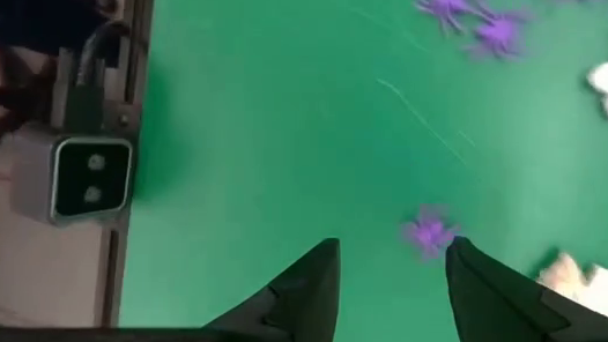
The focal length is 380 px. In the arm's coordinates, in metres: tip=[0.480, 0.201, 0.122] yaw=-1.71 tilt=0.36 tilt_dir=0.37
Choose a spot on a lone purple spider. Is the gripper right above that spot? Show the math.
Lone purple spider: pixel (429, 230)
Going straight down, the gripper lands at: (407, 217)
Gap right in the image: about 0.011 m
Gap up in the image: about -0.007 m
Image right, in the arm's axes = (cos(yaw), sin(yaw)) = (cos(-1.71), sin(-1.71)) = (-0.139, -0.990)
Image up, in the arm's axes = (-sin(yaw), cos(yaw)) = (0.990, -0.139)
Move = gap right * image right + gap up * image up = 0.011 * (-0.139, -0.990) + (-0.007) * (0.990, -0.139) = (-0.008, -0.010) m
Target = tip + move = (0.480, 0.201) + (-0.008, -0.010) = (0.472, 0.191) m
Distance to move = sqrt((-0.008)^2 + (-0.010)^2) = 0.013 m
Lined up (within 0.02 m)? 0.013 < 0.02, so yes
